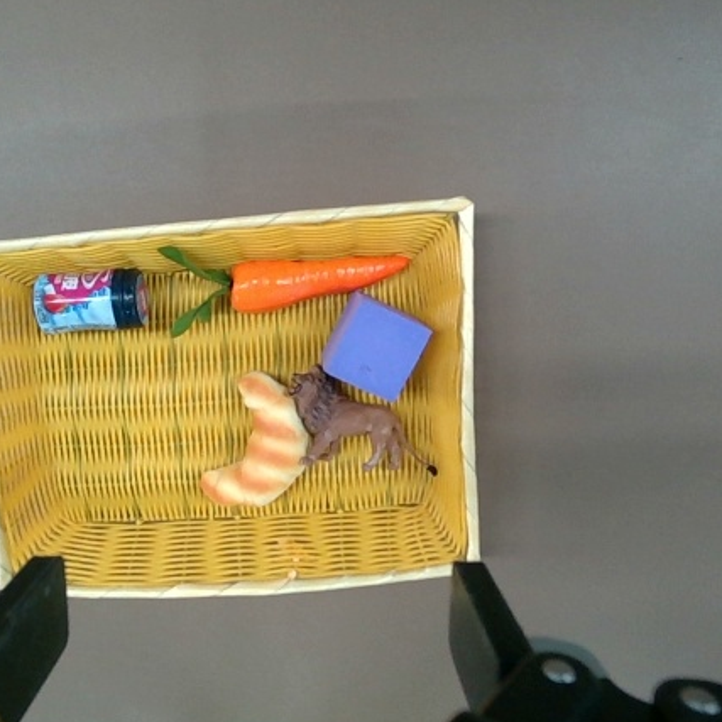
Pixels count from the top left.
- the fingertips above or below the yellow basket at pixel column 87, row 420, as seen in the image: below
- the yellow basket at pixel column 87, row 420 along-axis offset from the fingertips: 39.6 cm
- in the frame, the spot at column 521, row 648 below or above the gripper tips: below
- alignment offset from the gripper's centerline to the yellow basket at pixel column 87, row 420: left: 17.6 cm, down: 5.8 cm
